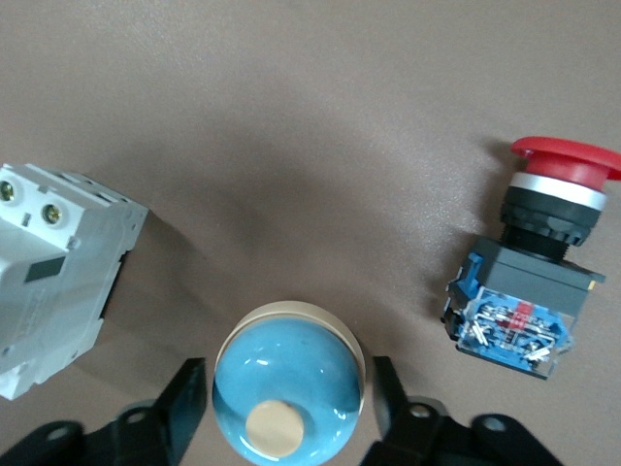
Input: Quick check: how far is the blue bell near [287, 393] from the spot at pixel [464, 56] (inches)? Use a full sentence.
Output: The actual distance between the blue bell near [287, 393] and the spot at pixel [464, 56] is close to 5.5 inches.
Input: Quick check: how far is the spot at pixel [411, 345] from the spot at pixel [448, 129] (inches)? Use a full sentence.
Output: The actual distance between the spot at pixel [411, 345] and the spot at pixel [448, 129] is close to 3.5 inches.
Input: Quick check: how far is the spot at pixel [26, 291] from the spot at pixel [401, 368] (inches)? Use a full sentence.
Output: The actual distance between the spot at pixel [26, 291] and the spot at pixel [401, 368] is close to 5.5 inches.
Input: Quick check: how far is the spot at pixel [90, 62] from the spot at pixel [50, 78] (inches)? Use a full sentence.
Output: The actual distance between the spot at pixel [90, 62] and the spot at pixel [50, 78] is close to 0.8 inches.
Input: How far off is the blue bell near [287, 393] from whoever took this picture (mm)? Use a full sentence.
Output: The blue bell near [287, 393] is at a depth of 127 millimeters.
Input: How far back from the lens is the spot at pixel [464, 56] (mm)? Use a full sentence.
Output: From the viewpoint of this photo, the spot at pixel [464, 56] is 144 millimeters away.
